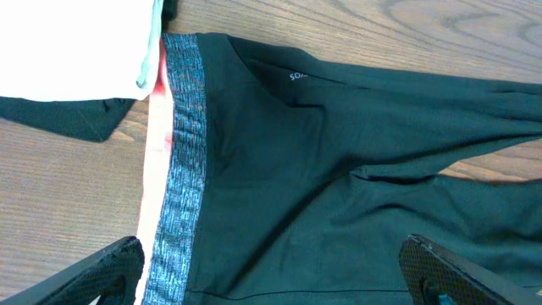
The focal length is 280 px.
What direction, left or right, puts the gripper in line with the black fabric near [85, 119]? Left.
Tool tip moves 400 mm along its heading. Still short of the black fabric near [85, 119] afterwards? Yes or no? No.
